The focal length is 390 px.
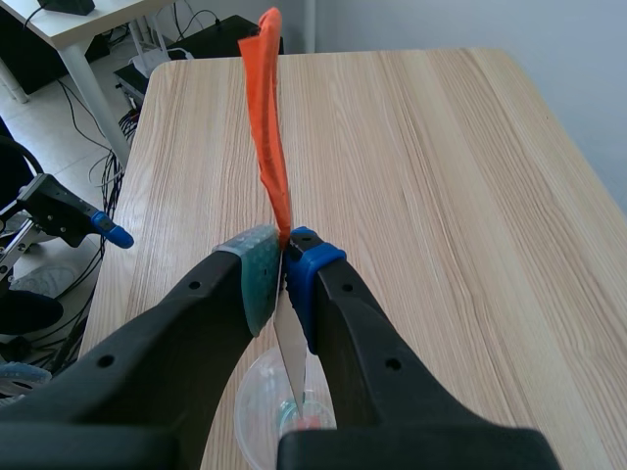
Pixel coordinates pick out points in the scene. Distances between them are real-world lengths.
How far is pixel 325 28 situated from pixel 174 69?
2.785 feet

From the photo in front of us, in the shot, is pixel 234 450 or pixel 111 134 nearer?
pixel 234 450

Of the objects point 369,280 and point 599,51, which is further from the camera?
point 599,51

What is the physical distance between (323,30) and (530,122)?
98.3 cm

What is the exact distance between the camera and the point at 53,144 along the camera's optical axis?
1502mm

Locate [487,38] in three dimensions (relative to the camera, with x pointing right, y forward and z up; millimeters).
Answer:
(374, 847, 435)

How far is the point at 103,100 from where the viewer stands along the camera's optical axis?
2.567 feet

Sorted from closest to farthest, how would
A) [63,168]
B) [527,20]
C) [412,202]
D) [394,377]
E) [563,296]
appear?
1. [394,377]
2. [563,296]
3. [412,202]
4. [527,20]
5. [63,168]

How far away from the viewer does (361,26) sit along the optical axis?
1.159 metres

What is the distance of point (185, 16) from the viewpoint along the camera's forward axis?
4.049ft

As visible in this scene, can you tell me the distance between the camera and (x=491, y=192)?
1.551 feet

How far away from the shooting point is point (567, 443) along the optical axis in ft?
1.028

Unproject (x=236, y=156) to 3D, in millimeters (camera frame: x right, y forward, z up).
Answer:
(-110, 505, 101)

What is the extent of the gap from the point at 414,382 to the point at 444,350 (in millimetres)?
326

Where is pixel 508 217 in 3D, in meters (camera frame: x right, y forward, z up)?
(0.223, 0.450, 0.018)

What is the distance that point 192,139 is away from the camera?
1.720 feet

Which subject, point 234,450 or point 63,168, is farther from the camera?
point 63,168

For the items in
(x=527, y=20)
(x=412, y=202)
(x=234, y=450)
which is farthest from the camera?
(x=527, y=20)

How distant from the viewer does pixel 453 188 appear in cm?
47.6

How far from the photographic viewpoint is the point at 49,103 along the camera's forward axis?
1651mm

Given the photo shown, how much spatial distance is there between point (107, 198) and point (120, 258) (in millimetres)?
869

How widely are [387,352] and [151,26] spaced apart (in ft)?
4.248

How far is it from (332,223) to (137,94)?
0.802 metres
